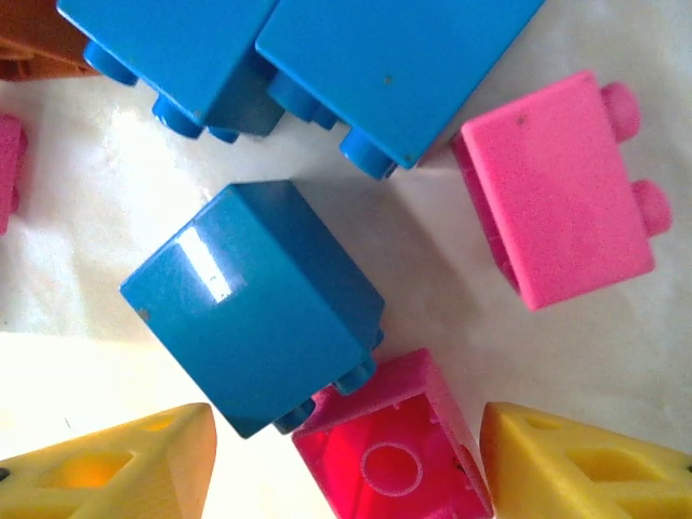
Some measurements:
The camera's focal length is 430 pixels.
Q: With pixel rows counted downward from the top edge, which has the larger row number, the small square brick at (395, 460) or the glossy blue cube brick at (254, 303)?
(A) the glossy blue cube brick
(B) the small square brick
A: B
Q: If you slide a sheet of paper down over the printed photo from its top edge, which of the small square brick at (395, 460) or the lighter pink brick at (551, 195) gets hidden first?
(A) the small square brick
(B) the lighter pink brick
A: B
Q: To push the glossy blue cube brick at (254, 303) away from the small square brick at (395, 460), which side of the glossy blue cube brick at (254, 303) does my hand go on, right or left, from the camera's view?
(A) left
(B) right
A: B
Q: Which of the glossy blue cube brick at (254, 303) or the lighter pink brick at (551, 195) would a wiper moving downward from the image's top border reach sooner?
(A) the lighter pink brick
(B) the glossy blue cube brick
A: A
Q: Is pulling the glossy blue cube brick at (254, 303) to the left in the photo a way to move it away from the lighter pink brick at (551, 195)?
(A) no
(B) yes
A: B
